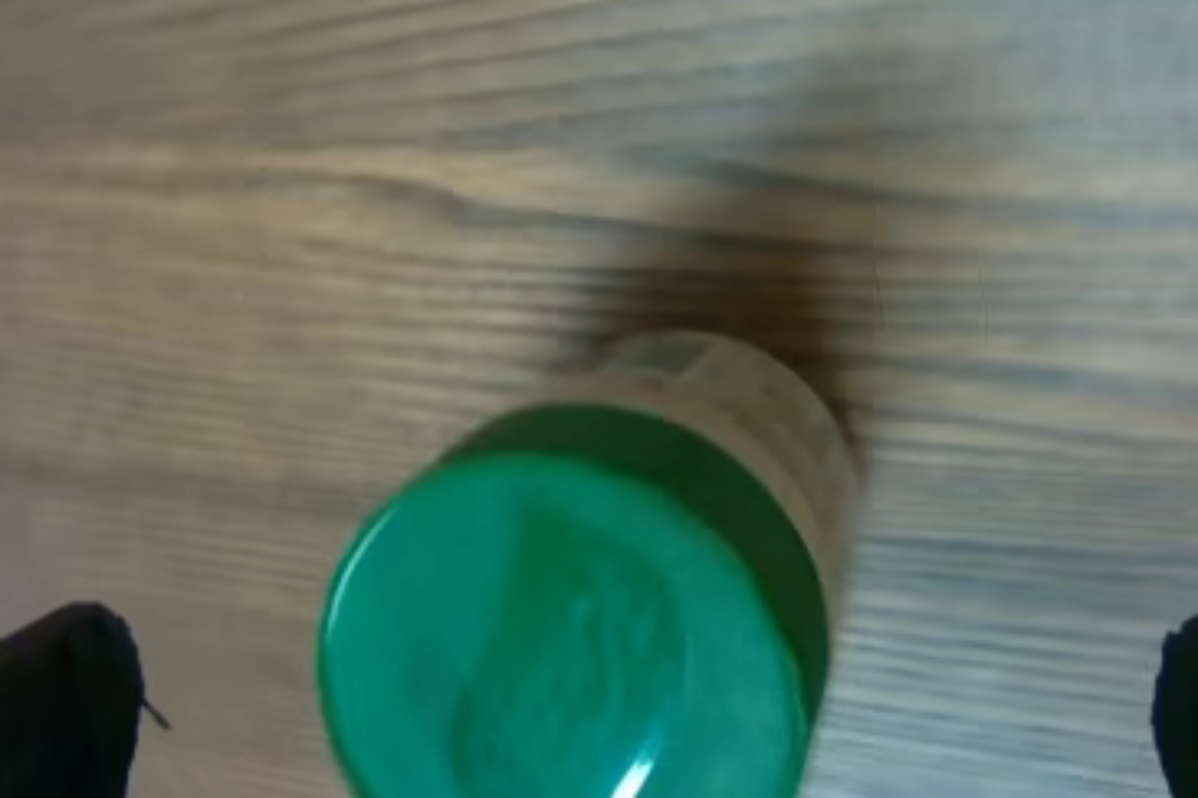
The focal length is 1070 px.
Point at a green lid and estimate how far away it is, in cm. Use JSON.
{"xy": [572, 678], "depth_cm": 13.0}
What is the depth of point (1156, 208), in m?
0.185
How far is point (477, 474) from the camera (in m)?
0.133
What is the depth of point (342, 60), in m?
0.220
